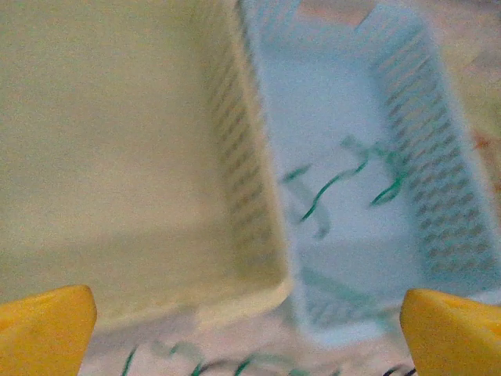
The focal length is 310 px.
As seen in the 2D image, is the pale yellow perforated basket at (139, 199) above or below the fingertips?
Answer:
above
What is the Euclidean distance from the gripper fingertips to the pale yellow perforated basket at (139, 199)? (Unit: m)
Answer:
0.183
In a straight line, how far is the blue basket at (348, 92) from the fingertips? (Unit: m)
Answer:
0.336
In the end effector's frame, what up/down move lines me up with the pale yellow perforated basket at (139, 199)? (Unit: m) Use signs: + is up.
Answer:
-0.045
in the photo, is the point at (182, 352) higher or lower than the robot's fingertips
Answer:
lower
